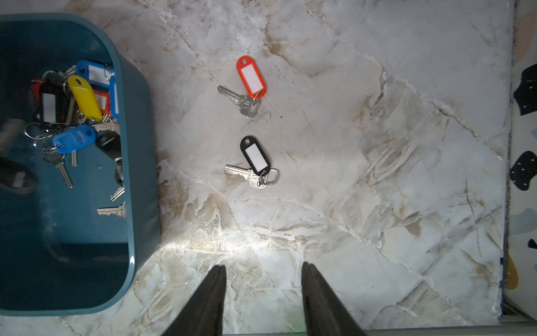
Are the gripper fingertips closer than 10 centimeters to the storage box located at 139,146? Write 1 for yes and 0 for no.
0
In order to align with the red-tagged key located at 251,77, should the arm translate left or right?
Left.
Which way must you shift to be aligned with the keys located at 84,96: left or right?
Left.
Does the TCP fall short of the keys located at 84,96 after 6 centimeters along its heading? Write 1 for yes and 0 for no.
1
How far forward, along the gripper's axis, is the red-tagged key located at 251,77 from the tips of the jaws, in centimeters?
Approximately 18 centimeters.
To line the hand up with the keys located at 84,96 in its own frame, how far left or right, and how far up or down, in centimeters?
Left by 20 centimeters; up by 6 centimeters.
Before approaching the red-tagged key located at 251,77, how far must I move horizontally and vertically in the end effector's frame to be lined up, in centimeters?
Left by 2 centimeters; up by 8 centimeters.
